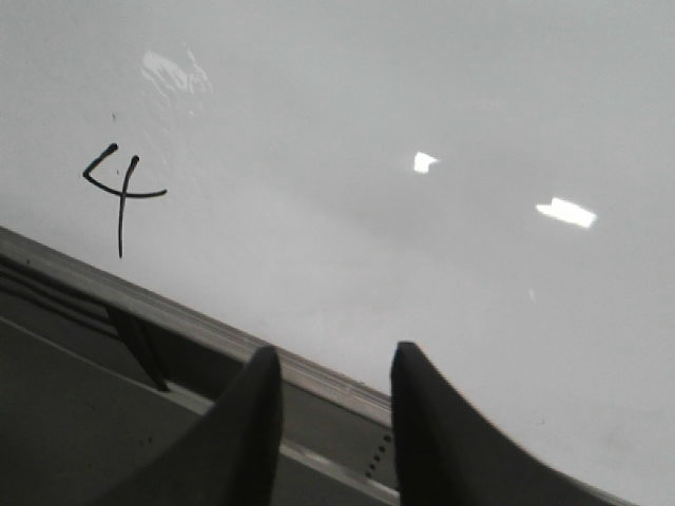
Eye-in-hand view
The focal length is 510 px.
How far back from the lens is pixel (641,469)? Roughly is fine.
About 29 centimetres
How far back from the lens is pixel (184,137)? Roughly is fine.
About 32 centimetres
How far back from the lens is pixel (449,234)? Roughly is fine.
About 29 centimetres
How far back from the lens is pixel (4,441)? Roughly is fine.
About 105 centimetres
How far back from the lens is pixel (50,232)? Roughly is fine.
About 36 centimetres
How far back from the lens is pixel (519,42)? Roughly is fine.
About 26 centimetres
